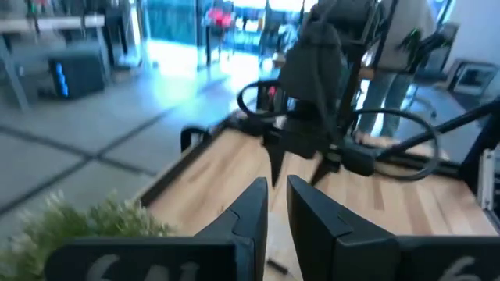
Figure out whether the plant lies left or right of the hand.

Left.

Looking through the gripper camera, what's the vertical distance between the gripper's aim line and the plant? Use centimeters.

Down: 10.1 centimeters.

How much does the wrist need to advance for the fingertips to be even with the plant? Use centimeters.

11.2 centimeters.

